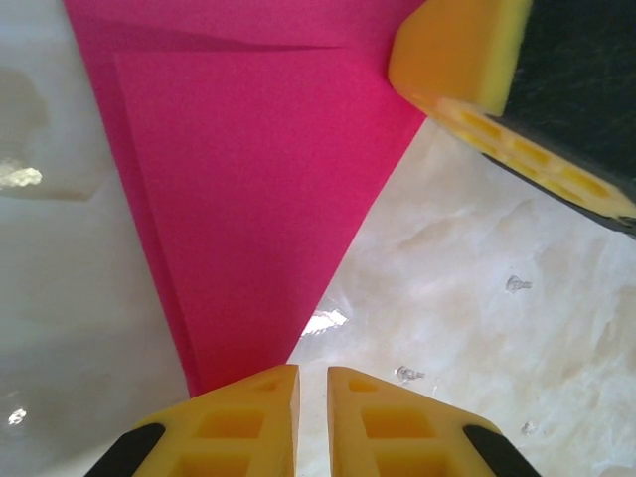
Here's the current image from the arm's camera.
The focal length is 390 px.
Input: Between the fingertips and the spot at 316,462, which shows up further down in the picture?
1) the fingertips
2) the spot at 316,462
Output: 2) the spot at 316,462
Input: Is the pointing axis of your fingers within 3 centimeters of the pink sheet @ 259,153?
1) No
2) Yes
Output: 1) No
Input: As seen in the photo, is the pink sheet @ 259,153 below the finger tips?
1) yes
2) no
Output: 2) no
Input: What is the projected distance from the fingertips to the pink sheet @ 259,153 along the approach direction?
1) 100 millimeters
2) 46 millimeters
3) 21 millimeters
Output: 3) 21 millimeters
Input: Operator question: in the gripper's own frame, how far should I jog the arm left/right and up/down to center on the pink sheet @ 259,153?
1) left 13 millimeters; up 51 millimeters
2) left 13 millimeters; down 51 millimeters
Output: 1) left 13 millimeters; up 51 millimeters
